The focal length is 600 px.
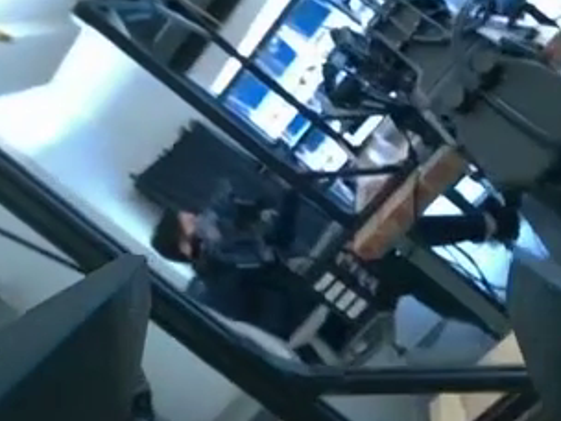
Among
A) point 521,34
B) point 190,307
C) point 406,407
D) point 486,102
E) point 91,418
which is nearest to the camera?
point 91,418

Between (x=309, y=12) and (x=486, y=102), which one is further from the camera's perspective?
(x=309, y=12)

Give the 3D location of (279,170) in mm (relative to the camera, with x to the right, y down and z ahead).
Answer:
(-2, -137, 2046)

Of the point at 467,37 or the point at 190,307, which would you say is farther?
the point at 190,307

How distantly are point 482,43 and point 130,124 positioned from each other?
3913 mm

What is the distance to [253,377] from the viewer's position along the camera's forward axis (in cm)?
62.3

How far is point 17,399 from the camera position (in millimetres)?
62

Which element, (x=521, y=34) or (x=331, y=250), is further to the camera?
(x=331, y=250)

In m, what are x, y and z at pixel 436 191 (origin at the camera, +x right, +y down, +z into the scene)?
(0.409, -0.052, 1.573)

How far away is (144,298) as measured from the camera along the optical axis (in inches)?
4.08

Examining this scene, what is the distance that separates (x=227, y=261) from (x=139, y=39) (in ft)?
2.776

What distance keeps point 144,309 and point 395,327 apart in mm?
1338

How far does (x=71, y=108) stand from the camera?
162.27 inches

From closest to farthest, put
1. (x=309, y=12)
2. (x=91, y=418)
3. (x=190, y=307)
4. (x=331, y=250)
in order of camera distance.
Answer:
1. (x=91, y=418)
2. (x=190, y=307)
3. (x=331, y=250)
4. (x=309, y=12)

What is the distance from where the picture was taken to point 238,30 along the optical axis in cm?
479.1

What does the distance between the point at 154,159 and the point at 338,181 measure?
249.2cm

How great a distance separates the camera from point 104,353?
0.084 meters

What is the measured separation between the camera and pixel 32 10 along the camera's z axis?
4.069m

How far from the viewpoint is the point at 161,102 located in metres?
4.124

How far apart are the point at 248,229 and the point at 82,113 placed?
2.513m

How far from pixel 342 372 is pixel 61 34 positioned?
13.773 ft

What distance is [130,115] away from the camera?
4.106 metres

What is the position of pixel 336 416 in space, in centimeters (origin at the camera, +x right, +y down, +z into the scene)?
(5.9, 21.3, 63.7)
